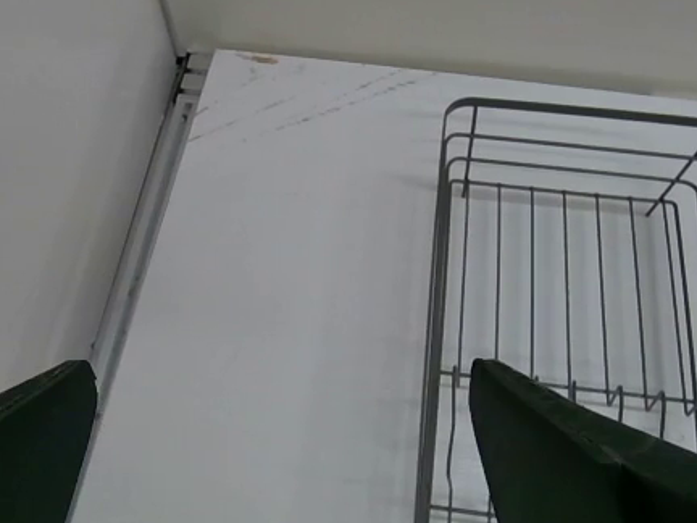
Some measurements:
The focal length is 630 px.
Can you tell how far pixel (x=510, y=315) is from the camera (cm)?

About 57.5 centimetres from the camera.

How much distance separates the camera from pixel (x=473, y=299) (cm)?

About 58.0 centimetres.

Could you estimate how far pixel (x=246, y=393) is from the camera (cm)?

I'd say 53.4 centimetres.

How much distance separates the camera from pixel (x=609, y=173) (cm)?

64.6 centimetres, roughly.

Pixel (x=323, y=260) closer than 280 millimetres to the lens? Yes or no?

No.

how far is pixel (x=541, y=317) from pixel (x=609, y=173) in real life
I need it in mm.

About 175 millimetres.

